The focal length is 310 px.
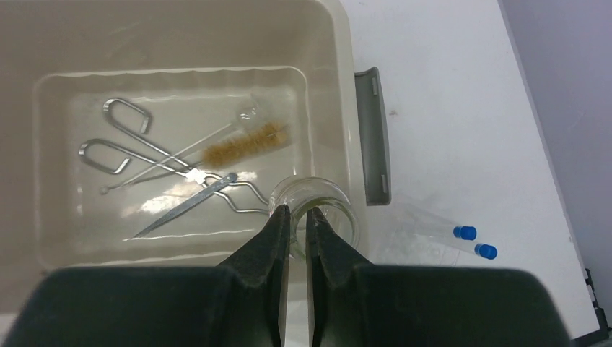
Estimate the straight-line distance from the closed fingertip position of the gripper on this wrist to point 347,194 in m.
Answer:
0.07

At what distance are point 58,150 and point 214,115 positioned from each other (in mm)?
156

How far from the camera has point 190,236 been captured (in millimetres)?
333

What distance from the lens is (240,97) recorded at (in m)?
0.34

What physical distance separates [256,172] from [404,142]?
0.578 ft

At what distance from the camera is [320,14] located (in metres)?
0.23

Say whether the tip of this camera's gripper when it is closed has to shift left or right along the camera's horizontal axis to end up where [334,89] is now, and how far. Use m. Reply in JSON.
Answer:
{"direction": "right", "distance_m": 0.026}

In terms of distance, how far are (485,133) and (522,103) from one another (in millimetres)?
67

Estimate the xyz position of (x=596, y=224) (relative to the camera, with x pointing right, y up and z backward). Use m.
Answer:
(0.360, -0.063, -0.380)

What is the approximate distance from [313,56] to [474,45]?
0.801 ft

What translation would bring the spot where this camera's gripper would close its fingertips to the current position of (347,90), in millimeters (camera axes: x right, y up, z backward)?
(33, 75, -67)

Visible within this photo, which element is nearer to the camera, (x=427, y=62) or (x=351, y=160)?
(x=351, y=160)

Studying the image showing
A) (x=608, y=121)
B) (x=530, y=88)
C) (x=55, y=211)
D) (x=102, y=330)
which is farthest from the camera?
(x=530, y=88)

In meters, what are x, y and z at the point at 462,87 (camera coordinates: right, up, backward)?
(0.196, 0.105, -0.383)

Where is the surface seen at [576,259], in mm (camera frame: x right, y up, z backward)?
(337, -107, -382)

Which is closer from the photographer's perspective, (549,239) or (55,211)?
(55,211)

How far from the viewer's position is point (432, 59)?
38.2 centimetres

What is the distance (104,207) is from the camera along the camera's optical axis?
0.32 meters

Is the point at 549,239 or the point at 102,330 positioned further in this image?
the point at 549,239

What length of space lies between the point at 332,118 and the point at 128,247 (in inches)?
9.88

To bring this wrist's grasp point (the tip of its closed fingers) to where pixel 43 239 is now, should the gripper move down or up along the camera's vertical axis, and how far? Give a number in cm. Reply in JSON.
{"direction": "down", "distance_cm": 4.3}

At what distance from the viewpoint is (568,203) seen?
15.42 inches

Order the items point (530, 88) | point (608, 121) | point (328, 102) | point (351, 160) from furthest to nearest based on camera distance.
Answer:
point (530, 88) > point (608, 121) > point (328, 102) > point (351, 160)

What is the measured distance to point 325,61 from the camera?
246mm

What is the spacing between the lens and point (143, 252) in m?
0.33

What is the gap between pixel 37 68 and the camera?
272mm

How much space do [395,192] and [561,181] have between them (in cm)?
22.6
